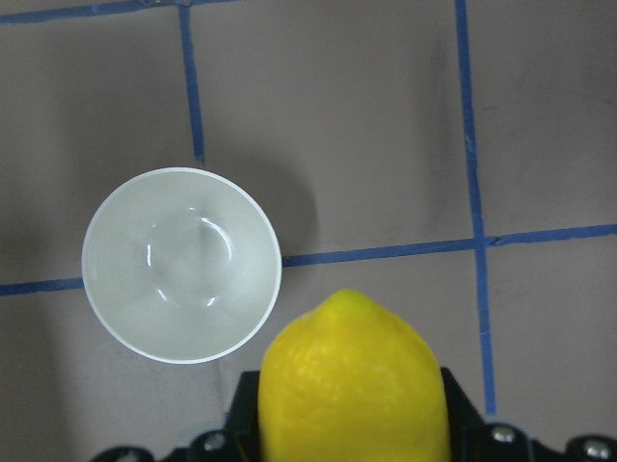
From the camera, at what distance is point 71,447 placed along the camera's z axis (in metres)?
0.424

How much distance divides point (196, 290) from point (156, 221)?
72 millimetres

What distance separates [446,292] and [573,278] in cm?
11.8

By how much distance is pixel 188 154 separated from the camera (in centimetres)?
40.4

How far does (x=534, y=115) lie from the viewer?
40.2 centimetres

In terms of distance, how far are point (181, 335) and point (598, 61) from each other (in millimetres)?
439

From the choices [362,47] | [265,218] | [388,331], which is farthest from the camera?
[362,47]

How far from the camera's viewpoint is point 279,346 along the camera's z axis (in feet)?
0.457

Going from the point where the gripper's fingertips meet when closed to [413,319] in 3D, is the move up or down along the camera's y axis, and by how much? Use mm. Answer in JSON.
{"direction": "down", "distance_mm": 24}

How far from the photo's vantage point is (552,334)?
419 millimetres

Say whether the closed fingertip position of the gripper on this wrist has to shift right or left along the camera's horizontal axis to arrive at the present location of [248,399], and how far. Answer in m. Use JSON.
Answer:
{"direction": "left", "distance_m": 0.030}

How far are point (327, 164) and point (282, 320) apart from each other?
5.91 inches

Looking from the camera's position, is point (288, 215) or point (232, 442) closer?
point (232, 442)

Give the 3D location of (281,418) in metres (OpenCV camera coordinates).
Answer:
(-0.008, 0.052, 0.124)

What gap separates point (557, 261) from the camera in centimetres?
41.3

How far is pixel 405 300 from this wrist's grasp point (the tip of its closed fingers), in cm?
26.6

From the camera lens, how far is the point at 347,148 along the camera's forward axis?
40.3 cm

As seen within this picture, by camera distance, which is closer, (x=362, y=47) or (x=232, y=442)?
(x=232, y=442)

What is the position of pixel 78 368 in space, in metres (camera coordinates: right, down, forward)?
(-0.217, 0.129, 0.419)

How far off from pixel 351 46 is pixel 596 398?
15.81 inches

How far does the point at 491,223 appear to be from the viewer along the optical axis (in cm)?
41.0

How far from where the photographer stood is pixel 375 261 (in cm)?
41.2

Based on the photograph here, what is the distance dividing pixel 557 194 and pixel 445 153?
0.360ft

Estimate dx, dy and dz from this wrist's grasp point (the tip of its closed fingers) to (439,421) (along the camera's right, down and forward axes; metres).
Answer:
(0.025, -0.004, -0.033)

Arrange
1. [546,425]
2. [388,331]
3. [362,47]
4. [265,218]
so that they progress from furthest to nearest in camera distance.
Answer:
[546,425]
[362,47]
[265,218]
[388,331]

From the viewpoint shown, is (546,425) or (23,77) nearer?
(23,77)

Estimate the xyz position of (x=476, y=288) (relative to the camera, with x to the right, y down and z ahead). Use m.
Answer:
(0.154, 0.053, 0.415)
